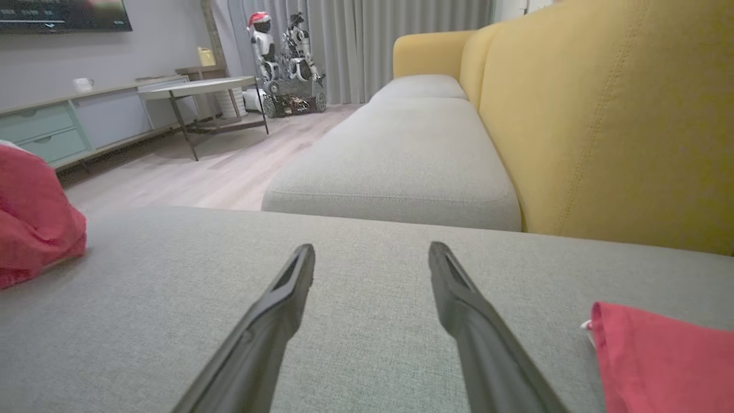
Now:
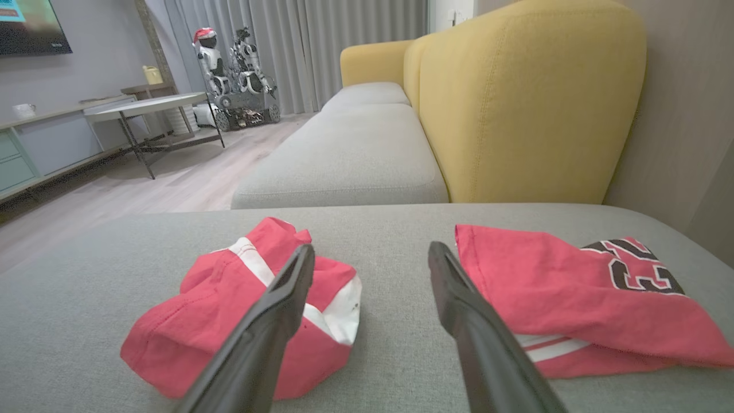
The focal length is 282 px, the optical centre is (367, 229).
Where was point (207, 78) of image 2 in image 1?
[258, 63]
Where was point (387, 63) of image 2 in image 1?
[444, 55]
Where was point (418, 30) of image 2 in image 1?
[481, 20]
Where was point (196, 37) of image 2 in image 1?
[251, 21]
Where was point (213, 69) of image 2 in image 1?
[265, 54]
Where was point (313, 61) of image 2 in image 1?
[364, 50]
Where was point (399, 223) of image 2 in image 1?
[475, 265]
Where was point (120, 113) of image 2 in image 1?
[170, 93]
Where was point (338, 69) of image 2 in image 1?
[389, 60]
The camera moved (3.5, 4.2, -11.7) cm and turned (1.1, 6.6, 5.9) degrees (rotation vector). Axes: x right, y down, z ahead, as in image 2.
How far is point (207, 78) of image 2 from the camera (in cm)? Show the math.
In image 1: (258, 63)
Lens distortion: small
With the camera's turn undone = (258, 63) rotated by (-1.1, -6.6, -5.9) degrees = (203, 75)
Parallax in x = 203 - 207 = -4 px, too small to triangulate
Estimated depth ~ 319.4 cm
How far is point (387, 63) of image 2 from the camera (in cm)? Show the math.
In image 1: (444, 55)
Lens distortion: small
With the camera's turn undone = (444, 55) rotated by (-1.1, -6.6, -5.9) degrees = (392, 61)
Parallax in x = 392 - 387 = 5 px, too small to triangulate
Estimated depth ~ 257.1 cm
